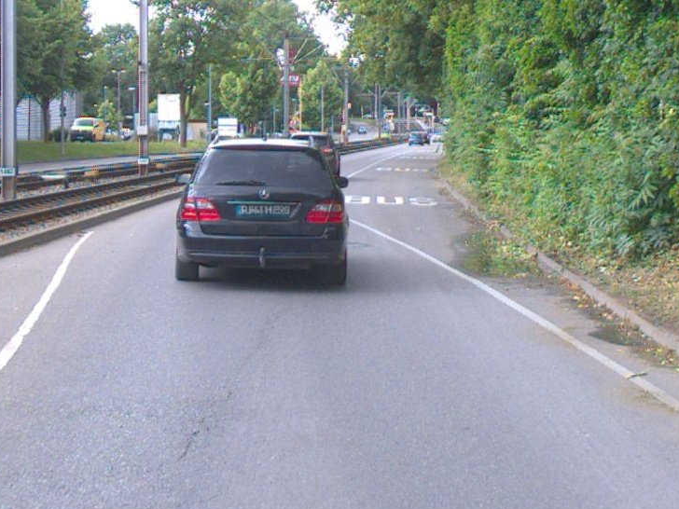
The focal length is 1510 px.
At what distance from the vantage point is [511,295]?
14.8m

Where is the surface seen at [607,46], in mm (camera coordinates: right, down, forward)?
(3287, -2434, 18292)

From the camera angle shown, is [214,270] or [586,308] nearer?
[586,308]

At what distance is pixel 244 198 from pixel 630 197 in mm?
4205

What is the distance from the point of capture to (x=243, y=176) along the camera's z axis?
14.6m

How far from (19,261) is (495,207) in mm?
12255

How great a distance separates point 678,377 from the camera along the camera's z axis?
32.4 ft

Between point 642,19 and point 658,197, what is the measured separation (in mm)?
1778

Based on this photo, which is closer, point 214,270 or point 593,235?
point 214,270

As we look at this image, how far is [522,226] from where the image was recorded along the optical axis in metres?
22.6

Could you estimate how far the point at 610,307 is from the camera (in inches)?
540

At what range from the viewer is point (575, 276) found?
16.5m

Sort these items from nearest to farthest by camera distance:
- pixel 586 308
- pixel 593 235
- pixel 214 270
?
pixel 586 308 < pixel 214 270 < pixel 593 235

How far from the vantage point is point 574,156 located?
62.1 feet

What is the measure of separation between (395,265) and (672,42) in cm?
522

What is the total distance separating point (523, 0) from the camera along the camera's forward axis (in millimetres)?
25917

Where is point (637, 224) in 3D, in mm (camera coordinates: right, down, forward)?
(3134, -305, 15828)

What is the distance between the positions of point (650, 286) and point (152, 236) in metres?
9.72

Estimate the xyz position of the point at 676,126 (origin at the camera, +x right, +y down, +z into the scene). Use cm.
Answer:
(333, -121, 1478)

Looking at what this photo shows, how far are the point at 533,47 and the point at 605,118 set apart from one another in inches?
326

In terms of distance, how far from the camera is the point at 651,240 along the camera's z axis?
51.5 ft

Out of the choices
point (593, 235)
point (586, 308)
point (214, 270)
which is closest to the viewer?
point (586, 308)
